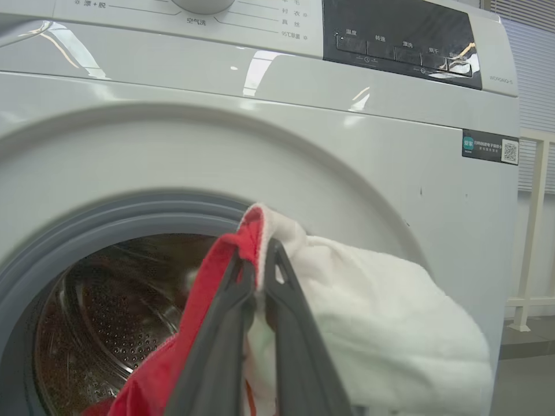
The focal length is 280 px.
[INFO] measured depth of pixel (378, 185): 0.247m.
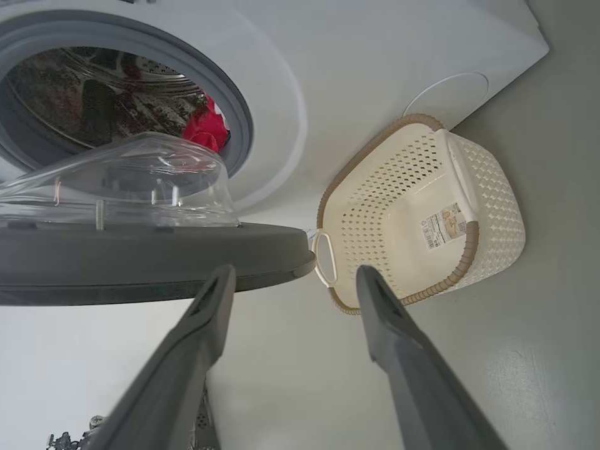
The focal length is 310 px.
[INFO] measured depth of the clothes located at (205, 132): 0.547m.
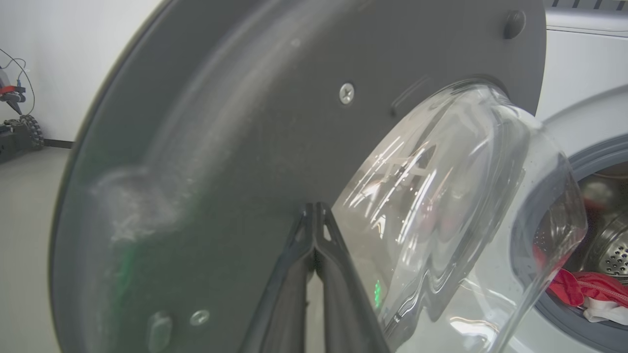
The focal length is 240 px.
[INFO] measured depth of pixel (567, 278): 0.412m.
